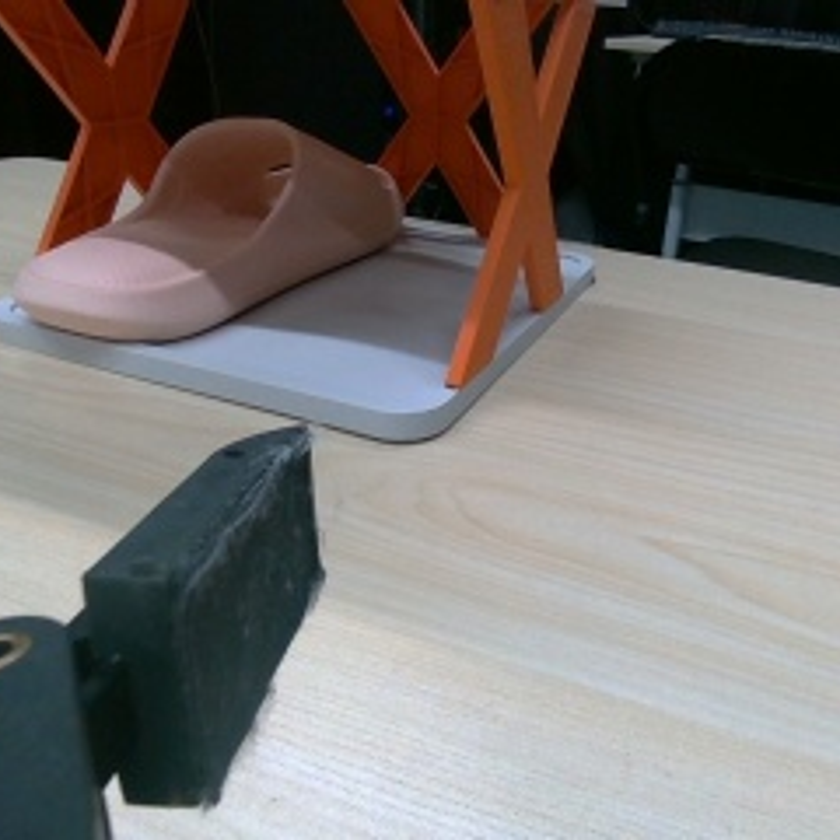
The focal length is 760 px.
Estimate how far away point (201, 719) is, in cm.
6.7
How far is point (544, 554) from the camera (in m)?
0.242
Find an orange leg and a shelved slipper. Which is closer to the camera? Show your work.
Orange leg: at (106, 89), depth ~ 38.1 cm
Shelved slipper: at (169, 288), depth ~ 33.2 cm
Depths: 33.2 < 38.1
Closer to the camera: shelved slipper
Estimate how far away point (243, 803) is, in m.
0.161
